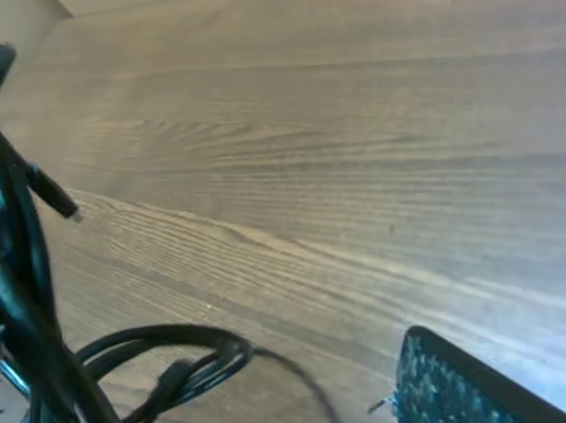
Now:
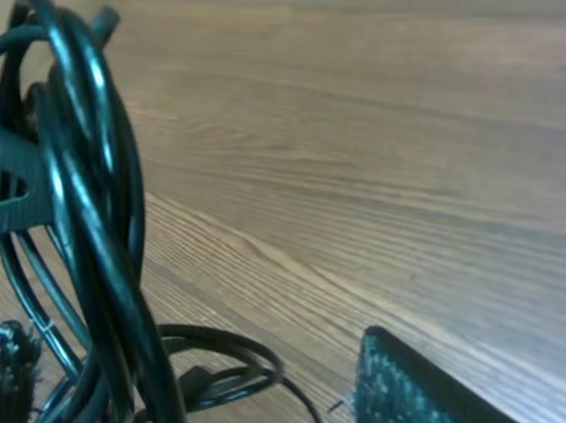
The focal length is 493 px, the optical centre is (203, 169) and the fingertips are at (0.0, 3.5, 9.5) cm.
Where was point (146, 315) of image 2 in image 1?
[54, 342]
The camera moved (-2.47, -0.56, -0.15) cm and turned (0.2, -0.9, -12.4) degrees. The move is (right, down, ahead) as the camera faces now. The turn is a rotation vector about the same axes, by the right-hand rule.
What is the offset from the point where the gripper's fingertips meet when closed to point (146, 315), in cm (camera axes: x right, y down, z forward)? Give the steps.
Match in image 1: (54, 342)
Lens distortion: small
Corrected for the turn = (54, 342) rotated by (-0.2, 0.9, 12.4) degrees = (29, 308)
Parallax in x = 29 - 146 = -117 px
Pixels from centre = 29 - 203 = -174 px
Depth = (focal length * move right - pixels from centre * move ahead) / parallax = (493 * (-2.47) - (-174) * (-0.15)) / (-117) = (-1217.71 - 26.1) / (-117) = -1243.81 / (-117) = 10.6 cm
Right of the camera = (x - centre x) * depth / focal length = (146 - 203) * 10.6 / 493 = -1.2 cm
Down from the camera = (y - centre y) * depth / focal length = (315 - 169) * 10.6 / 493 = 3.1 cm
From the fingertips = (right, down, depth) - fingertips = (-1.2, 3.1, 10.6) - (0.0, 3.5, 9.5) = (-1.2, -0.4, 1.1) cm
Between the fingers? maybe
